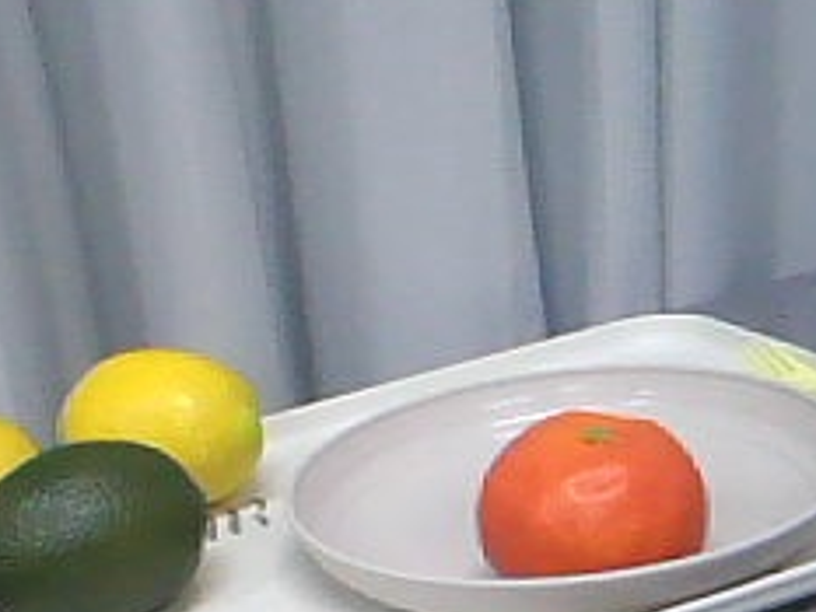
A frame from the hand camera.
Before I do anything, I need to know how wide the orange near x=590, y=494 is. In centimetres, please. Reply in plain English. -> The physical width of the orange near x=590, y=494 comes out to 7 cm.
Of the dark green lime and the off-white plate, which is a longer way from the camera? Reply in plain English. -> Comparing how far the dark green lime and the off-white plate are from the camera, the farther is the off-white plate.
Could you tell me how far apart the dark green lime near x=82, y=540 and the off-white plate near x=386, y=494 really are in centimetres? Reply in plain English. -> distance from the dark green lime near x=82, y=540 to the off-white plate near x=386, y=494 is roughly 15 cm
